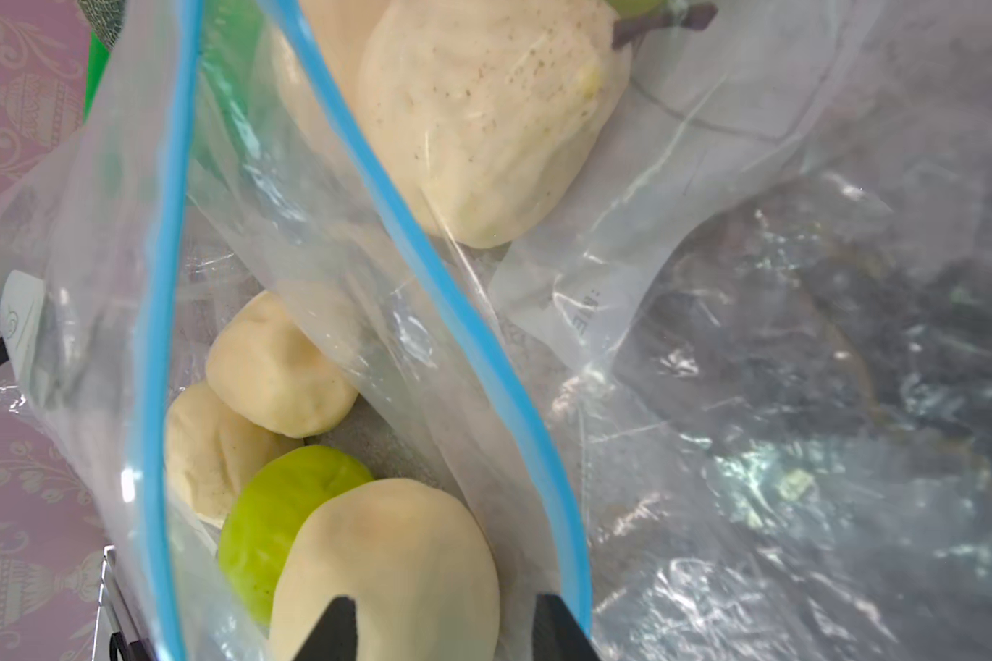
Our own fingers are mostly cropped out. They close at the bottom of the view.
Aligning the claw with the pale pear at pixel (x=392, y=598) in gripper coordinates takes 1 cm to the left and 3 cm down.
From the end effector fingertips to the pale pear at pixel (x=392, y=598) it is 4 cm.
